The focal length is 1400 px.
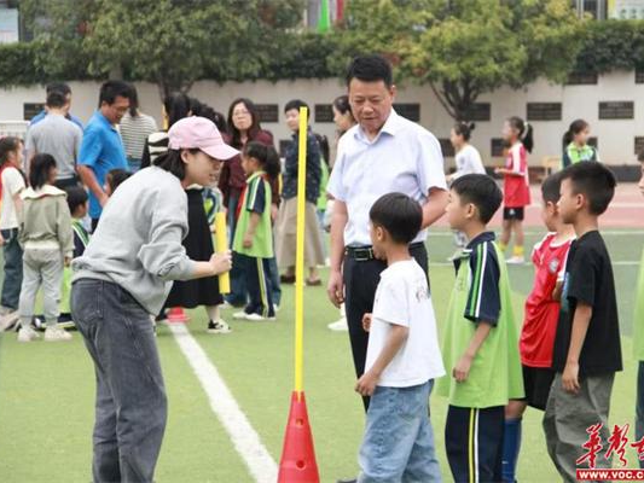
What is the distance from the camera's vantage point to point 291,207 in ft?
47.2

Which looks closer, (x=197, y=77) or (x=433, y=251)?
(x=433, y=251)

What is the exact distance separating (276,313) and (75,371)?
308 cm

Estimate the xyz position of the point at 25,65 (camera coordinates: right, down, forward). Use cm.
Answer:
(-855, -508, 4055)

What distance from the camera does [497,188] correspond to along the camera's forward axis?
20.2 ft

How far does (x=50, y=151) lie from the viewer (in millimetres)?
12076

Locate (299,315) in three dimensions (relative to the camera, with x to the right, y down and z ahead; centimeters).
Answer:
(-11, 34, 646)

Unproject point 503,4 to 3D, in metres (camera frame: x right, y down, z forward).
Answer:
(4.90, -6.42, 37.88)

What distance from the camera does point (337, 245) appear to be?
6914 millimetres

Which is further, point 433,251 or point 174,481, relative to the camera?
point 433,251

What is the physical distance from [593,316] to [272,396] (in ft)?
10.7

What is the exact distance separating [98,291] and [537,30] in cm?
3215

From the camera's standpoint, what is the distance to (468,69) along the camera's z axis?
1445 inches

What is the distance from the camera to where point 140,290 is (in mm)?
5864

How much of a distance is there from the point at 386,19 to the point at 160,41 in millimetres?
6042

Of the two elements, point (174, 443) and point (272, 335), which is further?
point (272, 335)

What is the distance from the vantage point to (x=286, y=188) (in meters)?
14.4

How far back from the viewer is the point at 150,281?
19.4ft

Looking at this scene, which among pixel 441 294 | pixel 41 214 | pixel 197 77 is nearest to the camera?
pixel 41 214

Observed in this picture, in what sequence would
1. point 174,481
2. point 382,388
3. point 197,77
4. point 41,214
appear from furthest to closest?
1. point 197,77
2. point 41,214
3. point 174,481
4. point 382,388

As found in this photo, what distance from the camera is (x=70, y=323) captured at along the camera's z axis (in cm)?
1172

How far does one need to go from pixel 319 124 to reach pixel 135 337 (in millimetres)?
35363

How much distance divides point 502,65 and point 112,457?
31.5 m
